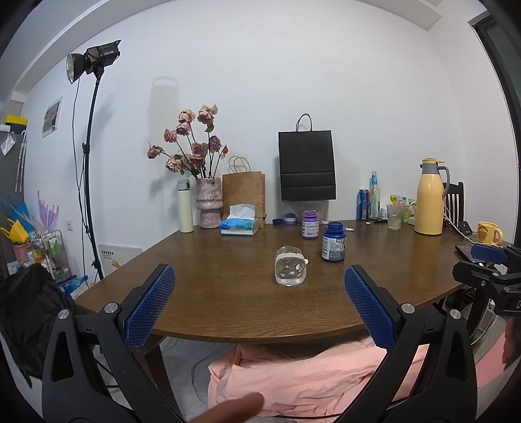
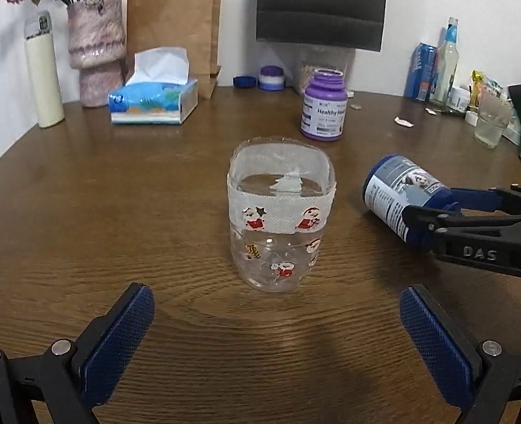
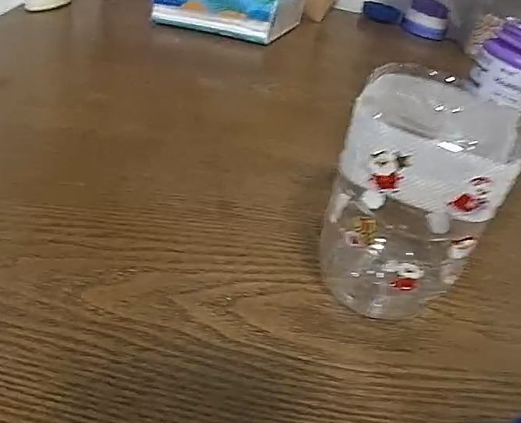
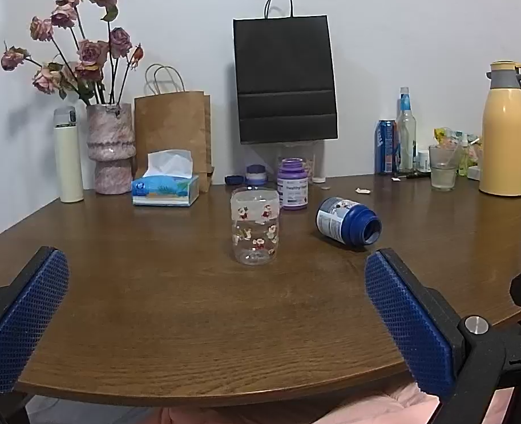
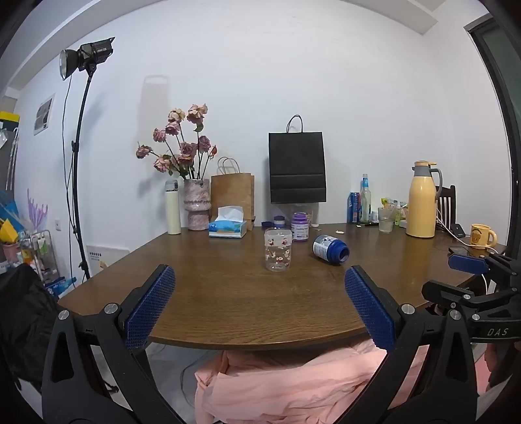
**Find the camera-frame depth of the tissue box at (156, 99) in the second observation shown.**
40.8 cm.

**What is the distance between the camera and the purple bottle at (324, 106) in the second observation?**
37.4 cm.

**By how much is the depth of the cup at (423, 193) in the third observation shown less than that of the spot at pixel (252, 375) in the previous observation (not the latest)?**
10.8 cm.

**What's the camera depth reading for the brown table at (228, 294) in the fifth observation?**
34.8 cm.

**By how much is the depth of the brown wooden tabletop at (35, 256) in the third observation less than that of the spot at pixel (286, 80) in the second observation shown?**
42.5 cm.

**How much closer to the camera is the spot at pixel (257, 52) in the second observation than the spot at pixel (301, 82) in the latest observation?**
34.1 cm.

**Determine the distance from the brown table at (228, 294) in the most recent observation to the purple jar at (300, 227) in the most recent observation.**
40.8 cm.

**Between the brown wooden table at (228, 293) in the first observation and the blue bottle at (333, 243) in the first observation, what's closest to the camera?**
The brown wooden table.

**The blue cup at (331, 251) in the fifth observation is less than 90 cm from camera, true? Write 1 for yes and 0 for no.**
1

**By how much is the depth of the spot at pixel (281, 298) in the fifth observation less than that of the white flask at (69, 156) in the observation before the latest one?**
41.1 cm.

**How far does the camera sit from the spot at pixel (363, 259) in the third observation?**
18.0 cm.

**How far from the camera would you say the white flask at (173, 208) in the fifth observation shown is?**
80.3 cm.

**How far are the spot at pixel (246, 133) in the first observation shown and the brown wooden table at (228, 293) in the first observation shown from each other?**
82.1 cm.

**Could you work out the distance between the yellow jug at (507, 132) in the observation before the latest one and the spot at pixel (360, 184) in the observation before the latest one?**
42.0 cm.

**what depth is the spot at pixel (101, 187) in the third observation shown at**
25.5 cm.

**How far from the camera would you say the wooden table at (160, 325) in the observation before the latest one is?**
32.4 cm.

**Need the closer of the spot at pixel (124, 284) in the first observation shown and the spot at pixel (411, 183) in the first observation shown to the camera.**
The spot at pixel (124, 284) in the first observation shown.

